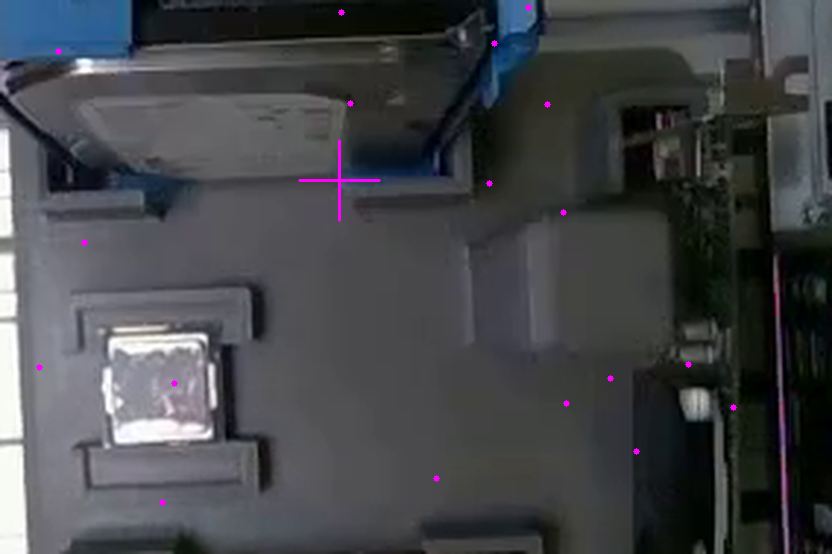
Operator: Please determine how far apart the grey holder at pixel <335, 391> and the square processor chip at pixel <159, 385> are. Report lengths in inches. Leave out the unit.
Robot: 2.2
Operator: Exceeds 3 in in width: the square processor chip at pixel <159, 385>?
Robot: no
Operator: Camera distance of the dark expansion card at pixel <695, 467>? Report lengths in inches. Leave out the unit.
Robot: 11.5
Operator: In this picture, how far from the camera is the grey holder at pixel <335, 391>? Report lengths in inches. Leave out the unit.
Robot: 14.3
